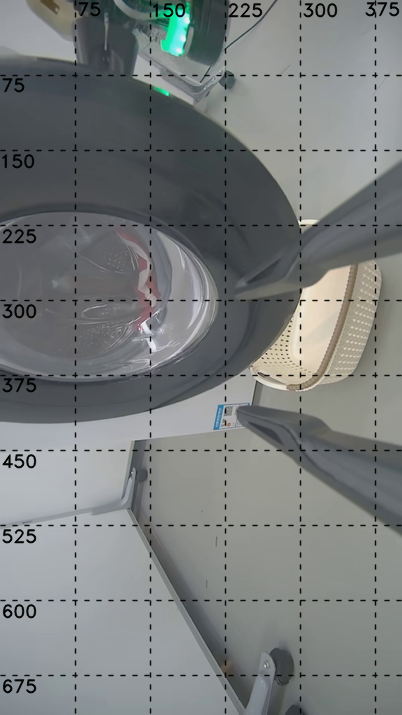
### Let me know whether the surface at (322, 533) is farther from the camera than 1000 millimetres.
no

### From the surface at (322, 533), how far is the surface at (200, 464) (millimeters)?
468 millimetres

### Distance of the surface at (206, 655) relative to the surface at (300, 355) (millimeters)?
860 millimetres

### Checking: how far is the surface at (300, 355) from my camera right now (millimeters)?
635 millimetres

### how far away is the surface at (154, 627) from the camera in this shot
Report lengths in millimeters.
756 millimetres

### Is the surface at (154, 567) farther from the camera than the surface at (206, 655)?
yes

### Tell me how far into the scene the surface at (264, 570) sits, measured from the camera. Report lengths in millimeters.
669 millimetres

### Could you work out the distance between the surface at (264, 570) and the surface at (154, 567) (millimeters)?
504 millimetres

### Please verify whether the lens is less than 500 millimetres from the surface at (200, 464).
no

